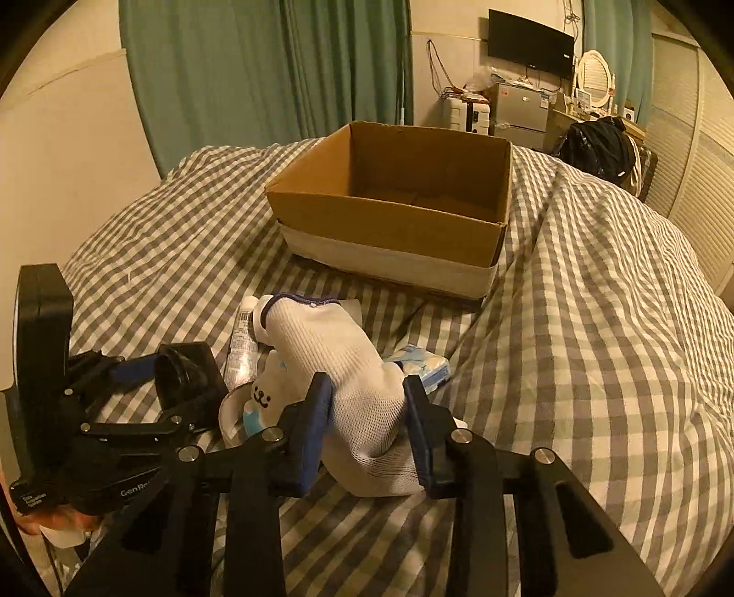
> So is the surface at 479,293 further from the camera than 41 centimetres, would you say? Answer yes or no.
no
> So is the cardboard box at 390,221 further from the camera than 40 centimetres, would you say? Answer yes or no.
no
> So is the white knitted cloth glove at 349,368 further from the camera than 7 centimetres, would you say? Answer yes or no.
yes
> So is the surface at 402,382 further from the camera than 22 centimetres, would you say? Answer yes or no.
no
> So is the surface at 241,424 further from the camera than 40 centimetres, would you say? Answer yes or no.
no
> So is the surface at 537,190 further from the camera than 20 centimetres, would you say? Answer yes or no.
yes
